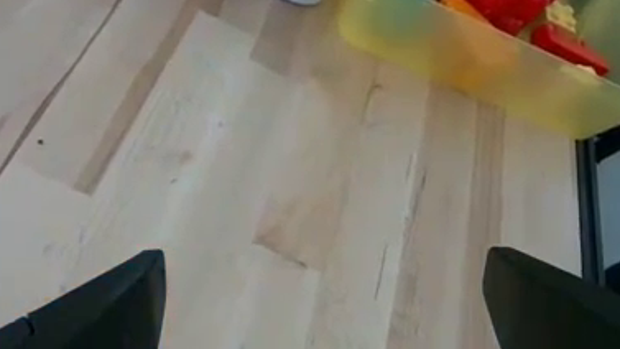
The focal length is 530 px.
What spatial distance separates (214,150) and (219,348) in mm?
112

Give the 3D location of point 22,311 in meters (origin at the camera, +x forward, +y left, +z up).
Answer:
(0.231, 0.130, -0.062)

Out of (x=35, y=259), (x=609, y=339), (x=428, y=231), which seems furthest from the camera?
(x=428, y=231)

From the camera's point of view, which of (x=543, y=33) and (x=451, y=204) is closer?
(x=451, y=204)

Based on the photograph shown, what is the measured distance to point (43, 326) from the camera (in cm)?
6.9

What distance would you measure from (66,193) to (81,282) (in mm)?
47

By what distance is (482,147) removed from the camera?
1.325 ft

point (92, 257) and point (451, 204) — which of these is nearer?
point (92, 257)

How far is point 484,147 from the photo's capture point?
0.405 metres

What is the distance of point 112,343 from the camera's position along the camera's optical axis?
7.8cm

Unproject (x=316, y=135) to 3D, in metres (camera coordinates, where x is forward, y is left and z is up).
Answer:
(0.346, -0.004, 0.025)

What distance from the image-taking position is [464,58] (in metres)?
0.394

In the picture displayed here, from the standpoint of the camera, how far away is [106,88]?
0.300 metres

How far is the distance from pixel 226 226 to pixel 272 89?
10.4cm

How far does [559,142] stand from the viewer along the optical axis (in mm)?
442

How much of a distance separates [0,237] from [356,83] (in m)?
0.245

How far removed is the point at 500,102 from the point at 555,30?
0.102 m

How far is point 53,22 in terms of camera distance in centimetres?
30.6

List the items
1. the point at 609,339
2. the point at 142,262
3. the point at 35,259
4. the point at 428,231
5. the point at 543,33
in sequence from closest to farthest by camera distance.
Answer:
the point at 609,339 → the point at 142,262 → the point at 35,259 → the point at 428,231 → the point at 543,33

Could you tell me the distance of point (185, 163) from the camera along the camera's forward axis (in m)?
0.299

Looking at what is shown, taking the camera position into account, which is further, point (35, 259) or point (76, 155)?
point (76, 155)

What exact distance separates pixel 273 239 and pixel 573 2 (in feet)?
1.347

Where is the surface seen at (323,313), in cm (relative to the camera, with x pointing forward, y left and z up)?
(29.1, -0.7, -7.6)
